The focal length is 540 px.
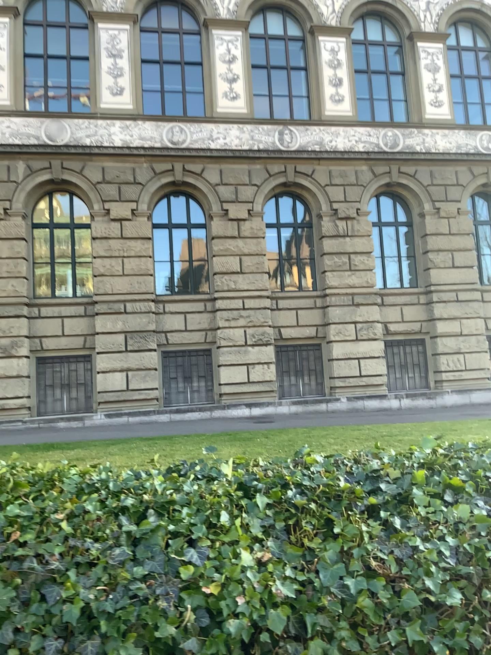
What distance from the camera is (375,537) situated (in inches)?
64.3

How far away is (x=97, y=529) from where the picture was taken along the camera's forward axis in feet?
5.14

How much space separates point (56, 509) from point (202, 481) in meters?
0.51

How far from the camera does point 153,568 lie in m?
1.44

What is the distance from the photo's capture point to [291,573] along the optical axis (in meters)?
1.48

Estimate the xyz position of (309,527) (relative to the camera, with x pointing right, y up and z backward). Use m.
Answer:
(0.20, -0.64, -1.67)

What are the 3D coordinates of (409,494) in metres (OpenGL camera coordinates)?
(0.56, -0.59, -1.84)

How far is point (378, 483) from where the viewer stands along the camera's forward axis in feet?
6.30

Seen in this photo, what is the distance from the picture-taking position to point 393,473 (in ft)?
6.50

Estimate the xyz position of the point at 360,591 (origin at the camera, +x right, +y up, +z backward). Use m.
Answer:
(0.32, -0.74, -1.48)

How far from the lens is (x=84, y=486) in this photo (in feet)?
5.94

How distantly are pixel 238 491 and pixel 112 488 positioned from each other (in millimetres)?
419

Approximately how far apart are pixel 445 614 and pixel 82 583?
3.18 ft

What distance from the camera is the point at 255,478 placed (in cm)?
196

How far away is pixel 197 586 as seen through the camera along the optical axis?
143 cm
